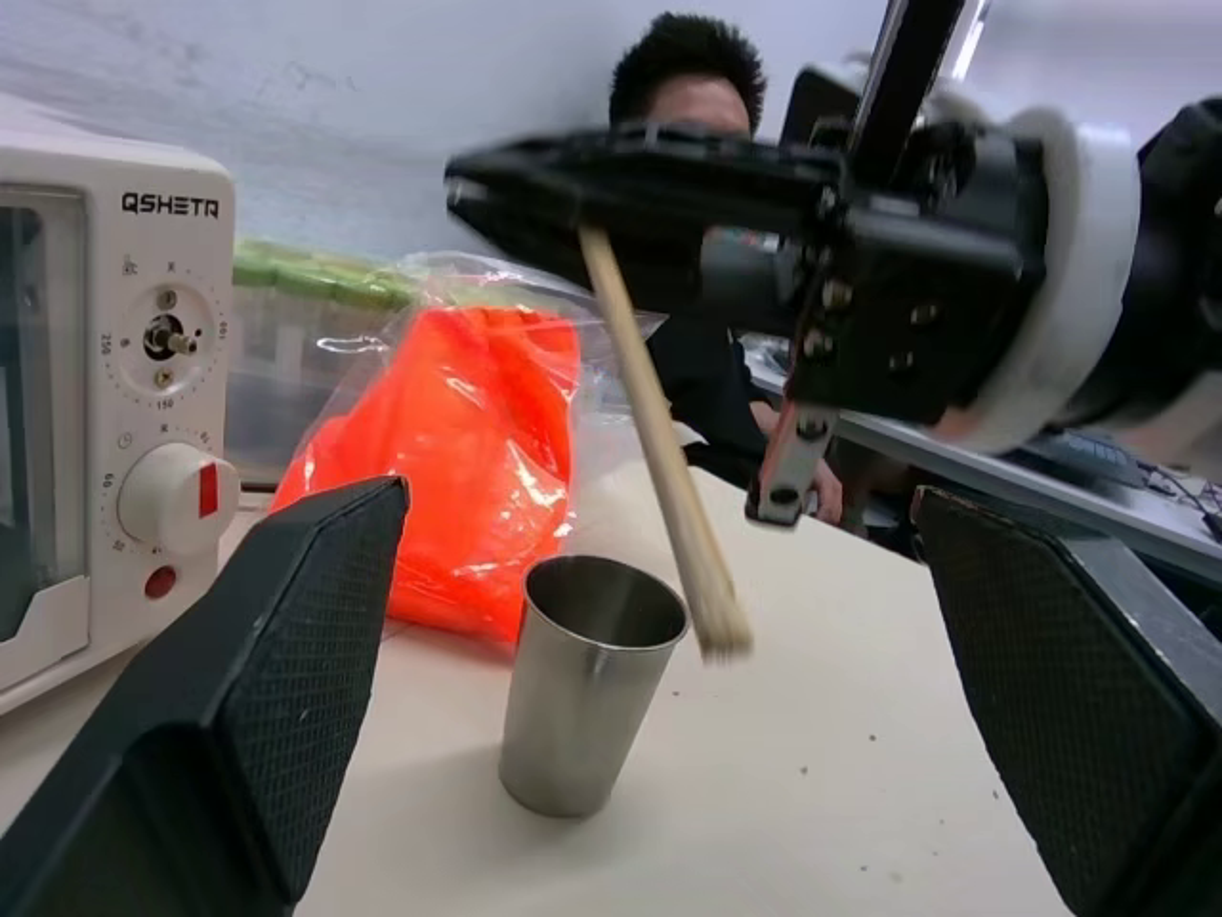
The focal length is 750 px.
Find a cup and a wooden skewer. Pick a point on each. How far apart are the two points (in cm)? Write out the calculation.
Cup: at (583, 677), depth ≈ 25.3 cm
Wooden skewer: at (659, 449), depth ≈ 10.2 cm
Gap in the image plane ≈ 7.5 cm
Depth gap = 25.3 - 10.2 = 15.1 cm
Distance = √(gap in the image plane² + depth gap²) = √(7.5² + 15.1²) = 16.9 cm
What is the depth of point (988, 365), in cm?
13.8
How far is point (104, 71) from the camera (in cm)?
50.5
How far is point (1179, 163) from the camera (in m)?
0.119
